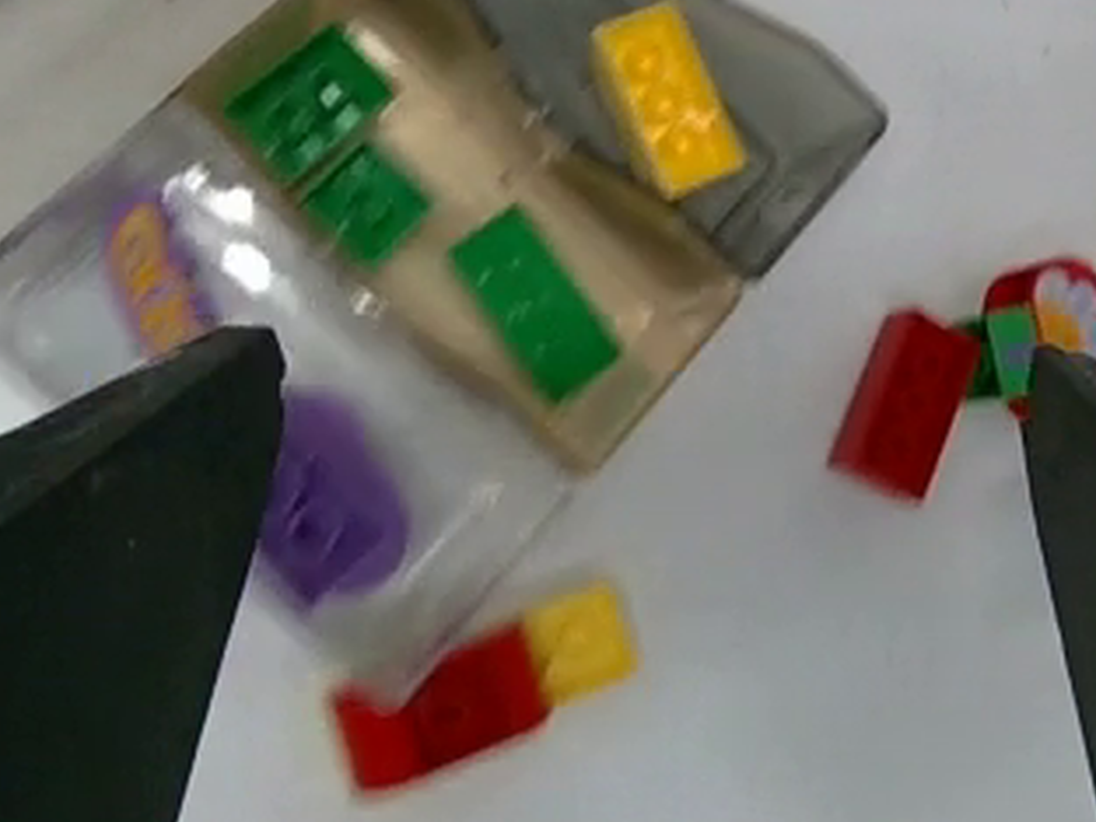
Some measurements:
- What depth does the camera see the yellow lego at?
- It's about 47.5 centimetres away.
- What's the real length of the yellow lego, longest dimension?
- close to 6.5 centimetres
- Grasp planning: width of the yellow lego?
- Looks like 3.6 centimetres.
